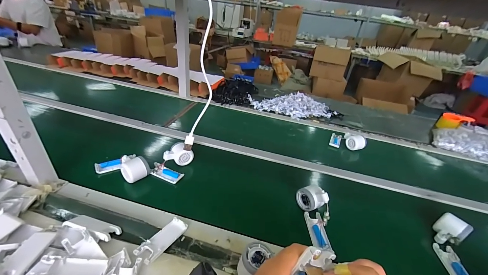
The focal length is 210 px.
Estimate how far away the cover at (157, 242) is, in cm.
42.8
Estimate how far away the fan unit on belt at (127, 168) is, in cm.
58.3
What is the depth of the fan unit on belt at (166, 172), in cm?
62.7
